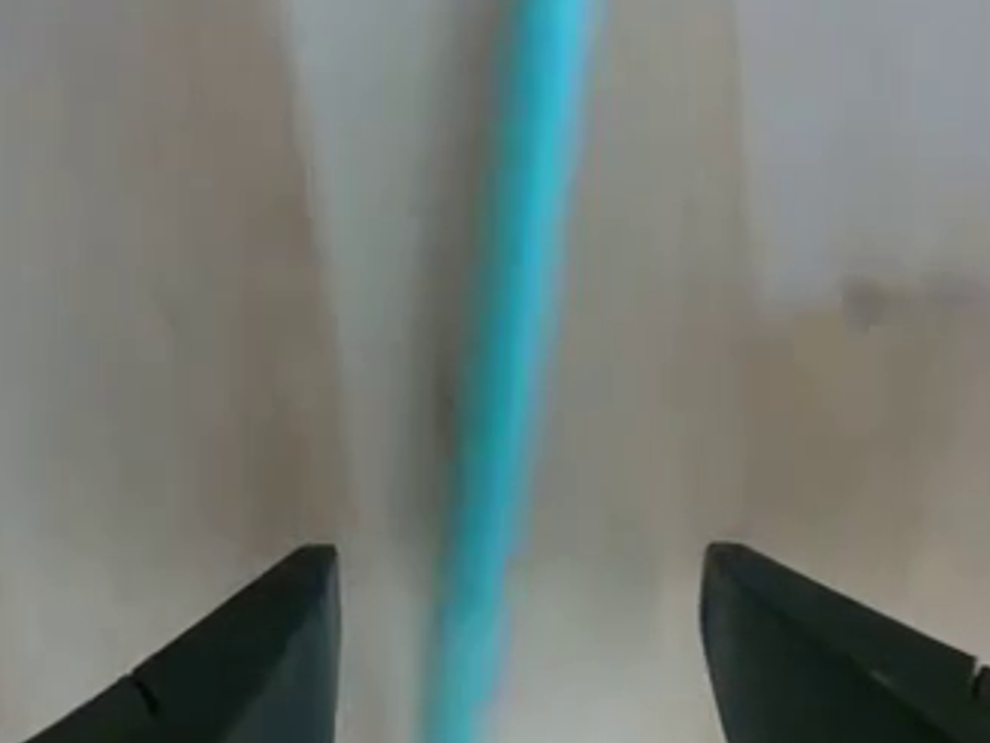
(1) What is the up/down distance the TCP must travel in the tool frame to align with the thin teal pen at (553,28)? Tell me briefly.
Solution: Approximately 5.7 cm up.
(2) How far must the end effector move forward until its tips are level with the thin teal pen at (553,28)? Tell me briefly.
Solution: Around 1.3 cm forward.
